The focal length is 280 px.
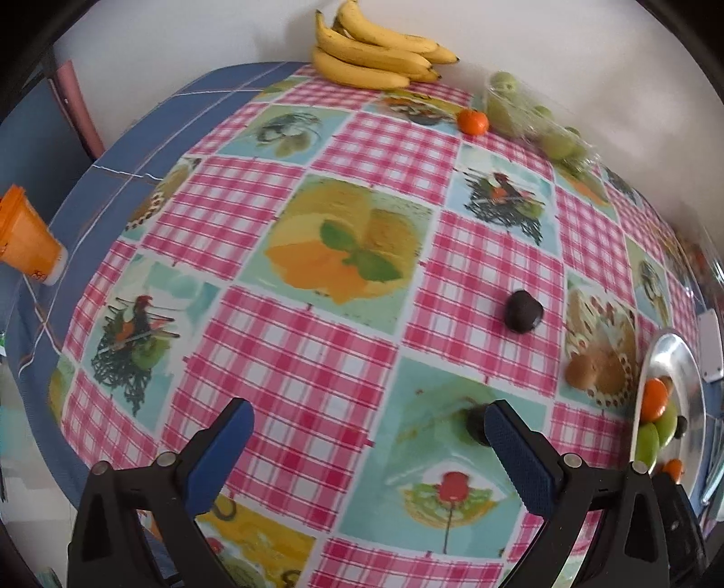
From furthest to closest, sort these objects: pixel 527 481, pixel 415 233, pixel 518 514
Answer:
pixel 415 233
pixel 518 514
pixel 527 481

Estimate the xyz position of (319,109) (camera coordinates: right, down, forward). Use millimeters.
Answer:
(-57, -254, 264)

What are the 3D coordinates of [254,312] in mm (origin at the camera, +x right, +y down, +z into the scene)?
(-73, -4, 171)

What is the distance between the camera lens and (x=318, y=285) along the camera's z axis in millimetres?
181

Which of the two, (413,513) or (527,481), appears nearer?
(527,481)

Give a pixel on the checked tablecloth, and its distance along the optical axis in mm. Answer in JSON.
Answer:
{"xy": [290, 353], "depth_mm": 163}

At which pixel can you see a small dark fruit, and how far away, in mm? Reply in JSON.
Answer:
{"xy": [473, 425], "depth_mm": 154}

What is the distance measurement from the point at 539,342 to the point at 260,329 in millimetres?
196

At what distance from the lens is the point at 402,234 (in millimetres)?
200

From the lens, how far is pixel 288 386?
6.14 inches

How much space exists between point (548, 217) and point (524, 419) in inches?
7.89

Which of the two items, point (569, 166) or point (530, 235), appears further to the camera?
point (569, 166)

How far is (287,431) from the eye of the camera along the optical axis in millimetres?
146

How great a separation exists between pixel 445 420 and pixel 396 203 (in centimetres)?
16.6

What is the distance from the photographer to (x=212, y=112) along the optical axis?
27.2 centimetres

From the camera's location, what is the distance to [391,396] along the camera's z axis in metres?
0.158

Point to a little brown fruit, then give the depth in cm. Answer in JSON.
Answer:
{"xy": [583, 372], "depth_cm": 14.9}

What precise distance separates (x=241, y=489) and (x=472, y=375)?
0.160m

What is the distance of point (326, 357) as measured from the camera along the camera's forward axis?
0.539 feet

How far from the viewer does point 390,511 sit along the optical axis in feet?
0.433
